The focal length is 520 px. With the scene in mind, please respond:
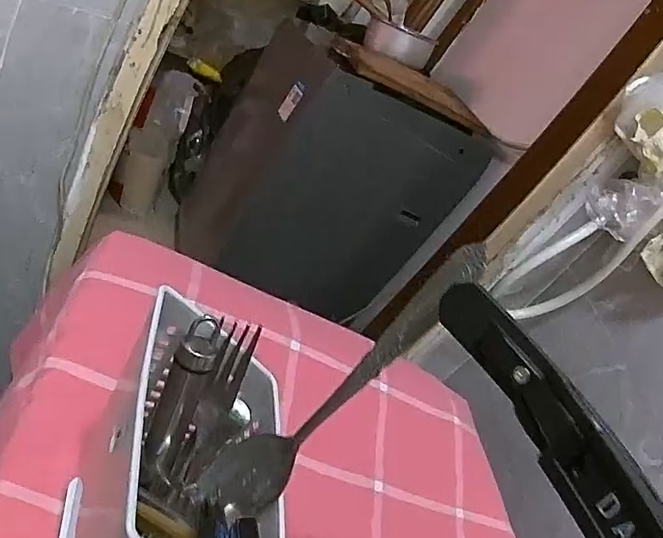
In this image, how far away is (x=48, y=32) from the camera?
57.9 cm

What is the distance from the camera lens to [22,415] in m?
0.292

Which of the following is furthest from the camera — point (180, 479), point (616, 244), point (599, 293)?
point (599, 293)

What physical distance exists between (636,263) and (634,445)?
12.55 inches

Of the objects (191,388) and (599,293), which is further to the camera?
(599,293)

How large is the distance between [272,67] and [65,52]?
833mm

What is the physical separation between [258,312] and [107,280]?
0.472ft

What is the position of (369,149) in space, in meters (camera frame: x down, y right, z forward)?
(-0.283, 0.096, 1.209)

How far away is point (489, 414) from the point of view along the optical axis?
1010 millimetres

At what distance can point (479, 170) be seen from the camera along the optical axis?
1307 millimetres

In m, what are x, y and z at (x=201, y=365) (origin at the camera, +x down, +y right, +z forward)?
(0.043, -0.058, 0.228)

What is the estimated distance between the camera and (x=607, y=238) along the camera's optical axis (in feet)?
2.728

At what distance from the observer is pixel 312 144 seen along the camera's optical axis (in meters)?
1.177

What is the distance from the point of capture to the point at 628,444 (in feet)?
2.376

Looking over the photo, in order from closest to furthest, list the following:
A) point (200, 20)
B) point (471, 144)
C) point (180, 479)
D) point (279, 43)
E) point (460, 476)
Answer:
point (180, 479) < point (460, 476) < point (471, 144) < point (279, 43) < point (200, 20)

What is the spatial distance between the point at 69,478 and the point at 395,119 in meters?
1.062

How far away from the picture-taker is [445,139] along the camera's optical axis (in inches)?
48.59

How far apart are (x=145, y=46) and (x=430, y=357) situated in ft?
2.716

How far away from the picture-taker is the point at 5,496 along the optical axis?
245mm

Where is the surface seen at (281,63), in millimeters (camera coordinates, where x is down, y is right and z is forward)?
(-559, -107, 1325)

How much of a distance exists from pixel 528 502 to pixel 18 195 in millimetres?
1019

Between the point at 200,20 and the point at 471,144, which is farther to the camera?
the point at 200,20
